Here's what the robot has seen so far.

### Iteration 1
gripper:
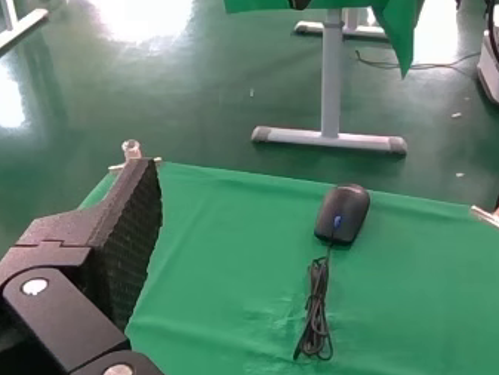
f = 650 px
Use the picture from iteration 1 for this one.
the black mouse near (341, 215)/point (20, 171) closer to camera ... The black mouse near (341, 215)

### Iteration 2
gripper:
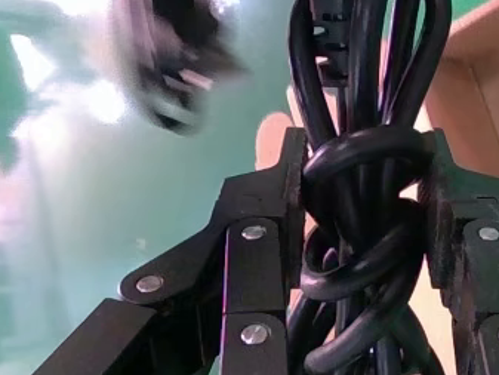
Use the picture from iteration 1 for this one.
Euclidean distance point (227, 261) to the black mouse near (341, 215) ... 16cm
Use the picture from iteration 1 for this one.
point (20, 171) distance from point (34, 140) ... 20cm
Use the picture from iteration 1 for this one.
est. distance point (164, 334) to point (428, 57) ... 252cm
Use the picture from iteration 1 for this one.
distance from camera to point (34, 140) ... 256cm
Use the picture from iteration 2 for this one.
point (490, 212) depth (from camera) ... 12cm
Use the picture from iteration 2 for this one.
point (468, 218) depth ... 12cm
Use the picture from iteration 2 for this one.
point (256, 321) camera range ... 10cm
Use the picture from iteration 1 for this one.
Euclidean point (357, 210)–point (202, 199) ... 21cm
